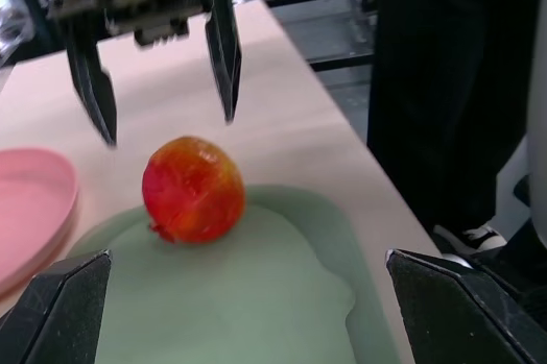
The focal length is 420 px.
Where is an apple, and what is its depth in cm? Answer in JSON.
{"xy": [194, 189], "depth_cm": 24.6}
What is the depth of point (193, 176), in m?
0.247
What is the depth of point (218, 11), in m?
0.210
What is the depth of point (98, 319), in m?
0.093
